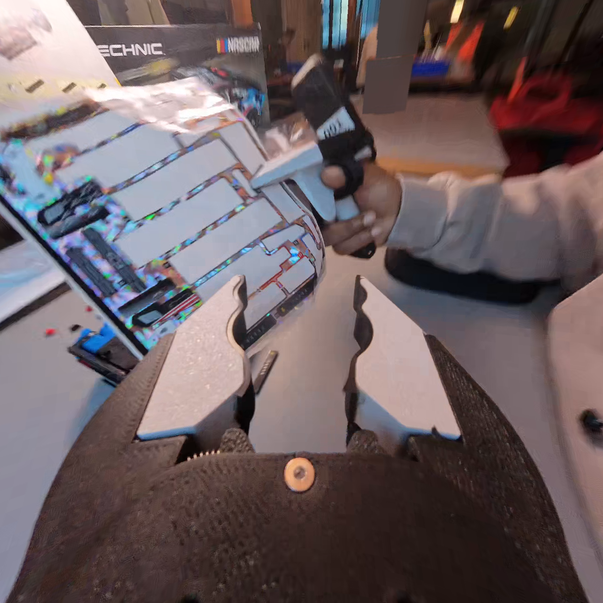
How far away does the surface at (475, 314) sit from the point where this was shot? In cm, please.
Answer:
about 29.4 centimetres
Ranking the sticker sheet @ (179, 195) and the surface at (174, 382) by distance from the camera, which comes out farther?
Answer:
the sticker sheet @ (179, 195)
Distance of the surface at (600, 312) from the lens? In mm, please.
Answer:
about 201 millimetres
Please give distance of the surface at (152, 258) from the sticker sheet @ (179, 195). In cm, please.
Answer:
about 4.5 centimetres
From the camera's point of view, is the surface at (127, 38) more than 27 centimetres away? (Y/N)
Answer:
Y
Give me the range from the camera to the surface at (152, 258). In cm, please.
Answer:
about 15.8 centimetres
